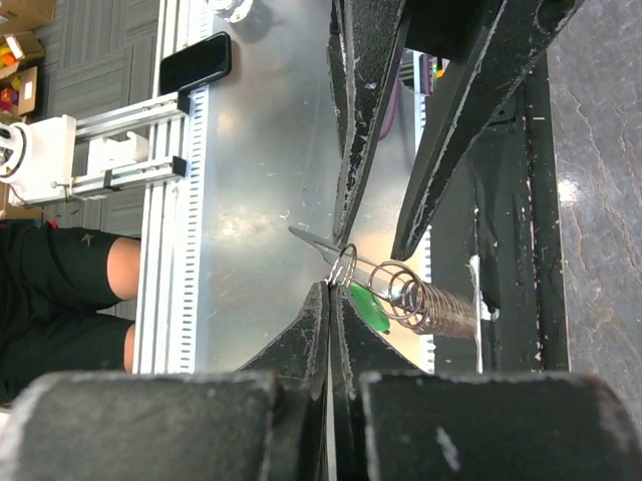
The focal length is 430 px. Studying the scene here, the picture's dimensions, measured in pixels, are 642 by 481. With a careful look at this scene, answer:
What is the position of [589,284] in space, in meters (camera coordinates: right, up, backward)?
(0.276, -0.045, -0.433)

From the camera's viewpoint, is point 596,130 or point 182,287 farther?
point 182,287

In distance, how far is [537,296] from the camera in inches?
17.87

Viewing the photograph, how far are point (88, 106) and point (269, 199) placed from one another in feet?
6.559

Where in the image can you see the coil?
[428, 306]

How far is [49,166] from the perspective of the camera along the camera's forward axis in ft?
2.551

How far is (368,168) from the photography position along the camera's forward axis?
0.127 m

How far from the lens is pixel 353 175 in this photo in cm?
12.5

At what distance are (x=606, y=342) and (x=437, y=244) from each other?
197 millimetres

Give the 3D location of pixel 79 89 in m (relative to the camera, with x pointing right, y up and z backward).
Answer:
(-1.235, 0.775, -2.244)

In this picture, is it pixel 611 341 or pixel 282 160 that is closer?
pixel 611 341

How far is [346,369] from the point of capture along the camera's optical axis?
0.076 m

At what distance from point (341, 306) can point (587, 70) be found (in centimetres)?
49.3

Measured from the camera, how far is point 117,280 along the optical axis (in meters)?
0.858

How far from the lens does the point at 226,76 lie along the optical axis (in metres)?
0.695

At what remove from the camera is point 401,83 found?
0.555 m

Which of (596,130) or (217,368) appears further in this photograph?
(217,368)

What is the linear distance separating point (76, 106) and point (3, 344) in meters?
1.739
